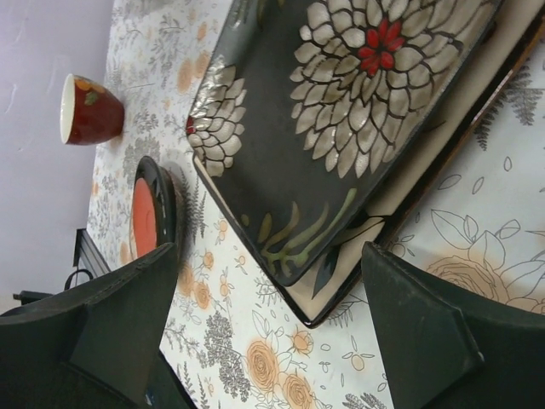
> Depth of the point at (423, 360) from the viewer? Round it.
It's 0.09 m away.
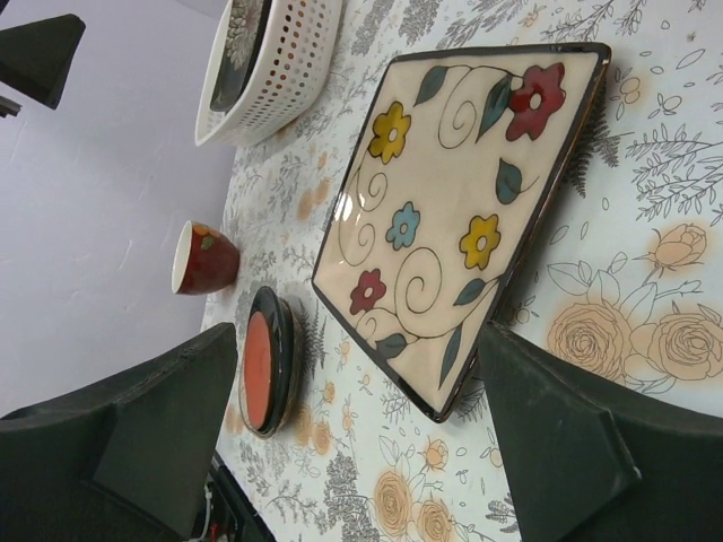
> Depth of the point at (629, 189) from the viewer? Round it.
It's 0.20 m away.
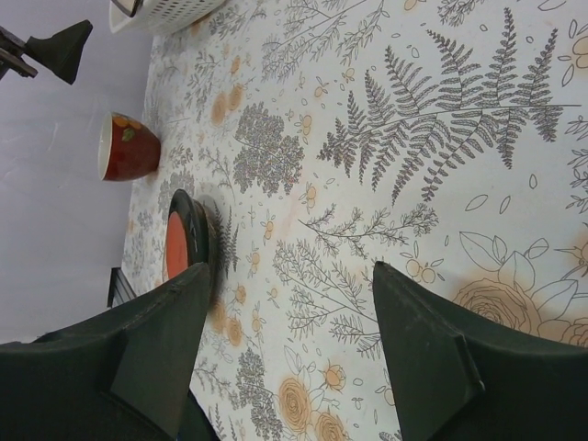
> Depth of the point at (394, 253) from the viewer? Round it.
It's 0.21 m away.
